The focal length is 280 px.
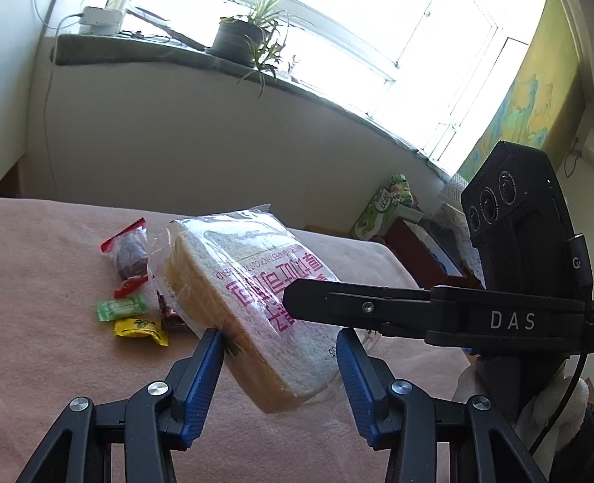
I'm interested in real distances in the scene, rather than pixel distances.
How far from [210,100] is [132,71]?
0.215m

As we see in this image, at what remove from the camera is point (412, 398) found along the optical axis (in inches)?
2.68

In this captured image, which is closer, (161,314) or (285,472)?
(285,472)

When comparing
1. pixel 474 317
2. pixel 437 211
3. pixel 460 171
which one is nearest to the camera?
pixel 474 317

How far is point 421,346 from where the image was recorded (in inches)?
13.15

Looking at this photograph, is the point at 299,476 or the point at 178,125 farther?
the point at 178,125

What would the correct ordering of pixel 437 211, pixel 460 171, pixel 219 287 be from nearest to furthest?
1. pixel 219 287
2. pixel 460 171
3. pixel 437 211

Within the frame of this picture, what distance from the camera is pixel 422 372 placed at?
295 mm

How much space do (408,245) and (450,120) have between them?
1524 millimetres

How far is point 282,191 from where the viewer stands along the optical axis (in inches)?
33.83

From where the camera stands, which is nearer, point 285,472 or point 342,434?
point 285,472

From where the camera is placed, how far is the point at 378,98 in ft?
5.087

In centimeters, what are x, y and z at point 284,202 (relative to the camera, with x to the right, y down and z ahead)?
(-3.9, -12.6, 88.7)

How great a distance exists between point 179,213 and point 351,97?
1.289 meters

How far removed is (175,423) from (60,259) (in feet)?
0.780

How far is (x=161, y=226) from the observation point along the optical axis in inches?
11.87

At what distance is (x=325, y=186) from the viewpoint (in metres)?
0.908

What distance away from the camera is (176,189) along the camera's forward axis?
70.2 cm

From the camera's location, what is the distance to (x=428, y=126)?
5.946ft

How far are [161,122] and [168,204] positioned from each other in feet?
0.781

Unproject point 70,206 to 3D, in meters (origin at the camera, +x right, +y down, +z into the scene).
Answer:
(-0.268, -0.048, 0.248)

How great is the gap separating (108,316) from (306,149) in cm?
71.8

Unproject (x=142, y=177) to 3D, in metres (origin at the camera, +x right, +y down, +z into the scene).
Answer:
(-0.401, -0.174, 0.637)
